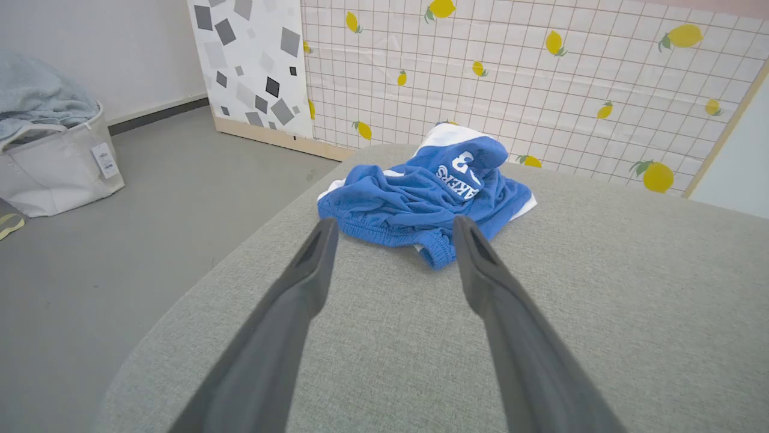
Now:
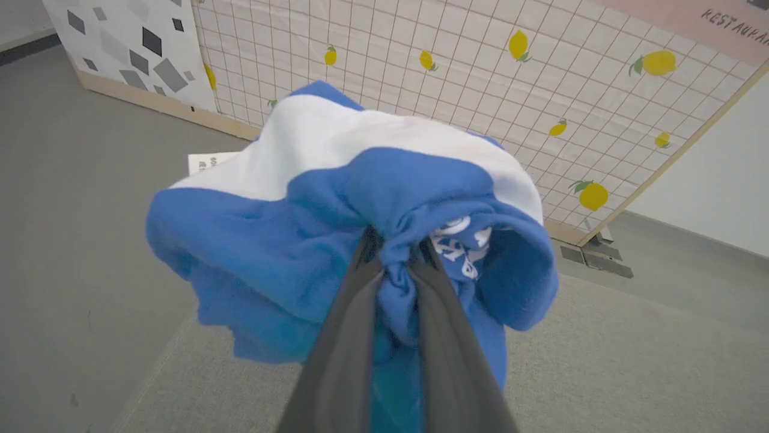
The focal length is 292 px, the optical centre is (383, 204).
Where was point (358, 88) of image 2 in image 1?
[424, 100]
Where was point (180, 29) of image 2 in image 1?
[294, 74]
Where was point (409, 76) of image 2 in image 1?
[464, 84]
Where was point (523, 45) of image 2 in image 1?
[558, 42]
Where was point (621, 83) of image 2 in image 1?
[654, 59]
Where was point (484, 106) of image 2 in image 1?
[532, 100]
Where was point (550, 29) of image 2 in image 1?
[579, 26]
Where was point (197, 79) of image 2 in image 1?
[302, 111]
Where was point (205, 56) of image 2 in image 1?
[309, 93]
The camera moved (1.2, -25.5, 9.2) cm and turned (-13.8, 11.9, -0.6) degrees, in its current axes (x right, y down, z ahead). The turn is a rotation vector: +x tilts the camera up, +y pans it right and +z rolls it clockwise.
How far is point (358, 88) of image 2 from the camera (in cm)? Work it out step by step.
Same point in image 1: (424, 100)
Lens distortion: small
With the camera's turn undone = (424, 100) rotated by (13.8, -11.9, 0.6) degrees = (366, 13)
Parallax in y = 13 - 88 = -75 px
Pixels from centre = 13 - 204 = -191 px
Depth = (focal length * move down - pixels from centre * move ahead) / parallax = (292 * (-25.5) - (-191) * 9.2) / (-75) = (-7446 - (-1757.2)) / (-75) = -5688.8 / (-75) = 75.9 cm
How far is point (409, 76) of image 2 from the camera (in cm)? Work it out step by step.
Same point in image 1: (464, 84)
Lens distortion: small
With the camera's turn undone = (464, 84) rotated by (13.8, -11.9, 0.6) degrees = (410, -2)
Parallax in y = -2 - 76 = -78 px
Pixels from centre = -2 - 204 = -206 px
Depth = (focal length * move down - pixels from centre * move ahead) / parallax = (292 * (-25.5) - (-206) * 9.2) / (-78) = (-7446 - (-1895.2)) / (-78) = -5550.8 / (-78) = 71.2 cm
